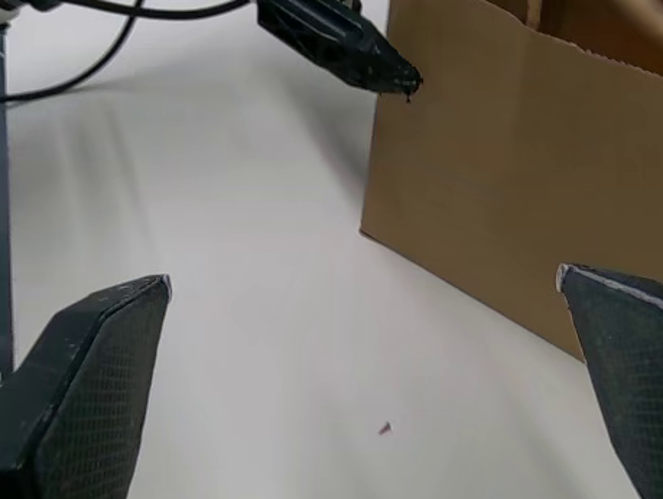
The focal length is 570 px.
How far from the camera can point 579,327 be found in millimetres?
99

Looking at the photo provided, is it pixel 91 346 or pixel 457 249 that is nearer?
pixel 91 346

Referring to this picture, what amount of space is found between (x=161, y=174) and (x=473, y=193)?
189mm

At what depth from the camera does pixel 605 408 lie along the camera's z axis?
91 millimetres

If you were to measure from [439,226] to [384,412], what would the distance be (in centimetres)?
8.9

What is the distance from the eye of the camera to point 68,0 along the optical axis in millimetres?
289

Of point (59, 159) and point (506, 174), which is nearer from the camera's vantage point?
point (506, 174)

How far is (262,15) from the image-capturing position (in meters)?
0.230

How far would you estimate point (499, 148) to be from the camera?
21.9 centimetres

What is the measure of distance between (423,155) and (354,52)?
0.196 ft

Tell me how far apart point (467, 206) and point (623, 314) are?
6.69 inches

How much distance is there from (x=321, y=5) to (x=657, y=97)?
0.120 m

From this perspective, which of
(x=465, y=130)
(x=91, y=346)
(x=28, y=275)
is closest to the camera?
(x=91, y=346)

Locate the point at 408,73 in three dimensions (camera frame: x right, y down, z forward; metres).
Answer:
(0.028, -0.065, 0.209)

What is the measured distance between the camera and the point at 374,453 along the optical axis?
24.8cm

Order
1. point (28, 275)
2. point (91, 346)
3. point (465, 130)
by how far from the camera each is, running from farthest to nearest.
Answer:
point (28, 275) → point (465, 130) → point (91, 346)

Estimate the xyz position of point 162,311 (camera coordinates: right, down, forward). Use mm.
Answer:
(-29, 11, 99)

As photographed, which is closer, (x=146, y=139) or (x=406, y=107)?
(x=406, y=107)

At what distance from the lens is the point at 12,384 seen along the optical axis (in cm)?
6.3

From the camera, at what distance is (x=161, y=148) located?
0.348 metres

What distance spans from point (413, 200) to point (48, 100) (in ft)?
0.856

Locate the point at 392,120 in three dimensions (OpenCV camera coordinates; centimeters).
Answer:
(2.6, -5.6, 24.5)

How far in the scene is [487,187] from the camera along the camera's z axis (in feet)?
0.776
